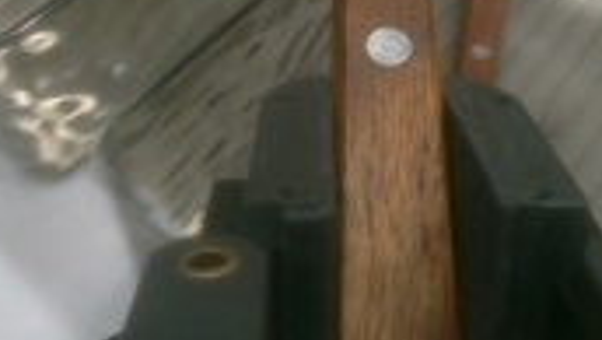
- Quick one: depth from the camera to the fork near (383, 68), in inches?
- Approx. 3.4 inches
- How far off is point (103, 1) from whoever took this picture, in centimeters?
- Approx. 19.9 centimeters
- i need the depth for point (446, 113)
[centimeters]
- Approx. 8.6 centimeters
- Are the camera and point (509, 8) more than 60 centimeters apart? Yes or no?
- No
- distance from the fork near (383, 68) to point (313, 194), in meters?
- Approx. 0.021 meters
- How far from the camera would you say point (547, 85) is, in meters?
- Approx. 0.276 meters
